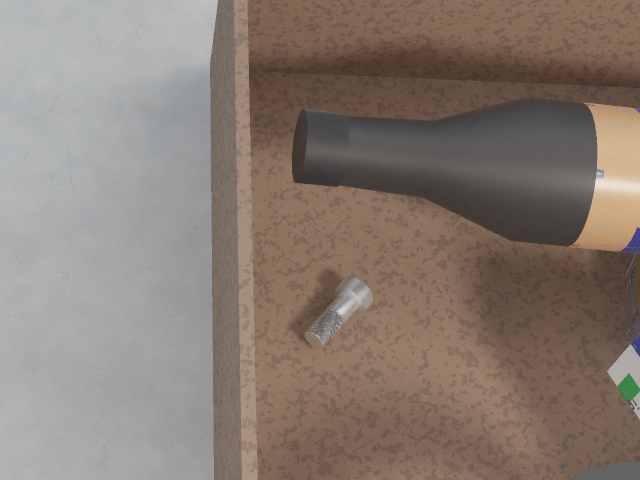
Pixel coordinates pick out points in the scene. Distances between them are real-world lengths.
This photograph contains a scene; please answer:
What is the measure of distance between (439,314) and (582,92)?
0.469ft

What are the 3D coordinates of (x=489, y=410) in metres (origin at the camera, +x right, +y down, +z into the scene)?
(0.071, 0.072, 0.915)

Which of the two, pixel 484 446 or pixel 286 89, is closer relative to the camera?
pixel 484 446

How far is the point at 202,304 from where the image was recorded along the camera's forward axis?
3.048 ft

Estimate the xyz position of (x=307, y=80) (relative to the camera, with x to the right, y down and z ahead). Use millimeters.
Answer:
(-6, -73, 995)

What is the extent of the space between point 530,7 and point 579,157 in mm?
113

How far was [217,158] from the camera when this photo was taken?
3.045 feet

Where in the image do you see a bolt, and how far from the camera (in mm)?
(340, 310), 918 mm

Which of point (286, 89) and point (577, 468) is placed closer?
point (577, 468)

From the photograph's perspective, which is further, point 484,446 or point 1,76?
point 1,76

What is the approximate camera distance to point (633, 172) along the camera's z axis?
0.877 metres

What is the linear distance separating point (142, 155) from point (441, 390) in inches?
6.75

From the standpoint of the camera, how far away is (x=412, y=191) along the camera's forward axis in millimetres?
883

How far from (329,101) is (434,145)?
0.408 ft

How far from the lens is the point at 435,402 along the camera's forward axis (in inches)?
35.97

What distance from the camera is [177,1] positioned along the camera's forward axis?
1015 millimetres

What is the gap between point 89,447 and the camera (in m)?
0.887

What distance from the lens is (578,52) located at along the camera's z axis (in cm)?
99.1
